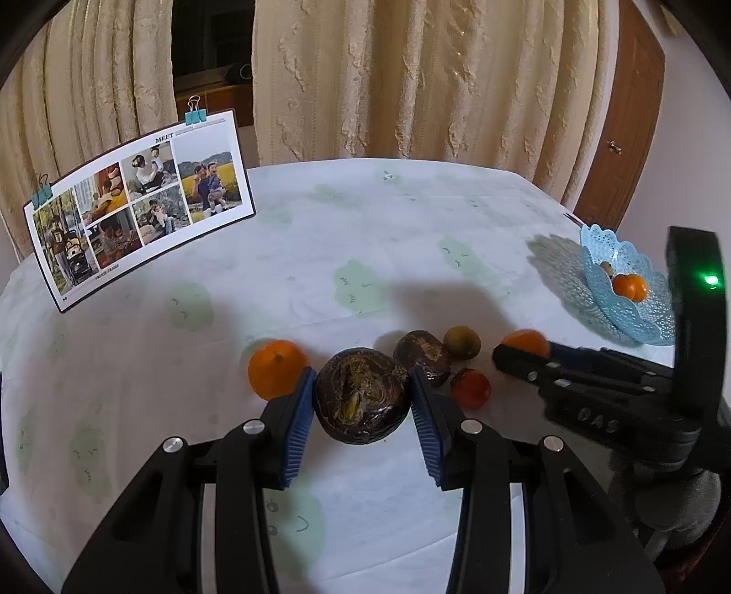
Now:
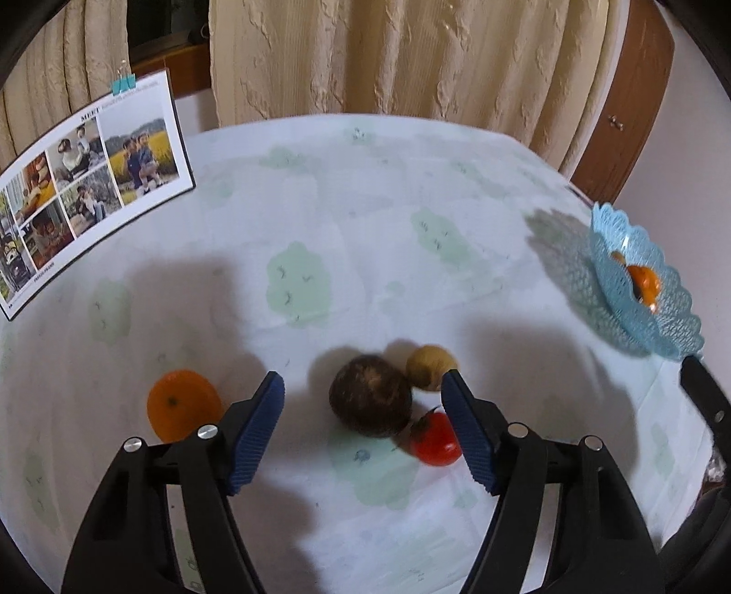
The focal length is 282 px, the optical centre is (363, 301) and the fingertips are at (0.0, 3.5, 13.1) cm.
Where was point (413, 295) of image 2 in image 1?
[444, 298]
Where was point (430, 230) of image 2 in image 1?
[452, 253]
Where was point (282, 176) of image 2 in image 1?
[330, 209]
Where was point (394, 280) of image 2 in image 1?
[429, 288]
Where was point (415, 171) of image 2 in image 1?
[437, 207]
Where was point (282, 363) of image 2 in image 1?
[354, 341]
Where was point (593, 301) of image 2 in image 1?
[585, 303]
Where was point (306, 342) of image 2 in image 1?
[370, 327]
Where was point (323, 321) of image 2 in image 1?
[381, 314]
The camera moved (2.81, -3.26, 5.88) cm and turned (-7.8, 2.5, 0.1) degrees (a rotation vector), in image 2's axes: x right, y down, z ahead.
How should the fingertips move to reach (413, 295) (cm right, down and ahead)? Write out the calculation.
Same point in image 1: (444, 298)
Lens distortion: small
Without the rotation = (444, 298) rotated by (7.8, -2.5, -0.1) degrees = (432, 259)
Shift in y = 259 - 295 = -36 px
Pixels from centre = 259 - 301 = -42 px
Depth = (focal length × move down - pixels from centre × move ahead) / shift = (282 × (-3.26) - (-42) × 5.88) / (-36) = (-919.32 - (-246.96)) / (-36) = -672.36 / (-36) = 18.7 cm
Right of the camera = (x - centre x) × depth / focal length = (413 - 363) × 18.7 / 282 = 3.3 cm
Down from the camera = (y - centre y) × depth / focal length = (295 - 301) × 18.7 / 282 = -0.4 cm
Offset = (right, down, depth) - fingertips = (3.3, -0.4, 18.7) - (0.0, 3.5, 13.1) = (3.3, -3.9, 5.6) cm
Between the fingers? no
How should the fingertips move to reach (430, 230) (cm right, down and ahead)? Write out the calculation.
Same point in image 1: (452, 253)
Lens distortion: small
Without the rotation = (452, 253) rotated by (7.8, -2.5, -0.1) degrees = (441, 213)
Shift in y = 213 - 230 = -17 px
Pixels from centre = 213 - 301 = -88 px
Depth = (focal length × move down - pixels from centre × move ahead) / shift = (282 × (-3.26) - (-88) × 5.88) / (-17) = (-919.32 - (-517.44)) / (-17) = -401.88 / (-17) = 23.6 cm
Right of the camera ≈ 5.9 cm
Down from the camera ≈ -6.2 cm
Offset = (right, down, depth) - fingertips = (5.9, -6.2, 23.6) - (0.0, 3.5, 13.1) = (5.9, -9.7, 10.5) cm
Between the fingers? no
